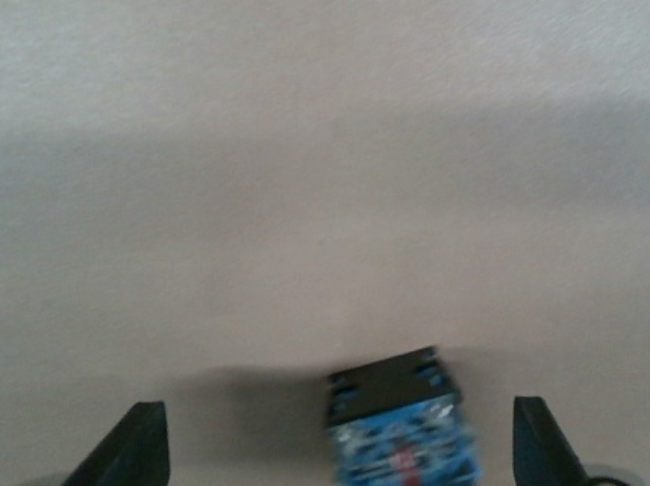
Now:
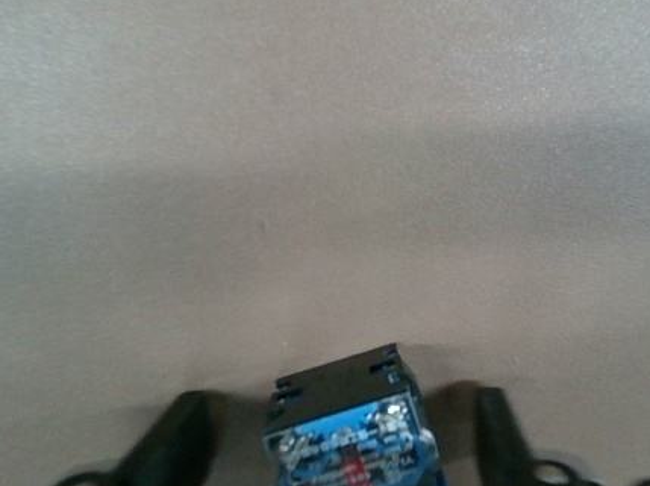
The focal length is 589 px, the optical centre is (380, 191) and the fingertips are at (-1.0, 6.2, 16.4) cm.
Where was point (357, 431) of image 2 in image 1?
[406, 426]
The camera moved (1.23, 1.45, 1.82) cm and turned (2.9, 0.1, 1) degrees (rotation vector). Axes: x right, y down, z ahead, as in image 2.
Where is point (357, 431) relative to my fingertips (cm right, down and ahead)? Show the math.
Match in image 1: (406, 426)
Lens distortion: small
Corrected for the turn = (406, 426) rotated by (-2.9, -0.1, -1) degrees = (410, 461)
Parallax in x = 410 - 357 = 53 px
Pixels from centre = 410 - 380 = 30 px
Depth = (focal length * move right - pixels from centre * move ahead) / parallax = (589 * 1.23 - 30 * 1.82) / 53 = (724.47 - 54.6) / 53 = 669.87 / 53 = 12.6 cm
Right of the camera = (x - centre x) * depth / focal length = (357 - 380) * 12.6 / 589 = -0.5 cm
Down from the camera = (y - centre y) * depth / focal length = (431 - 191) * 12.6 / 589 = 5.1 cm
Offset = (right, down, depth) - fingertips = (-0.5, 5.1, 12.6) - (-1.0, 6.2, 16.4) = (0.5, -1.1, -3.8) cm
Between the fingers? maybe
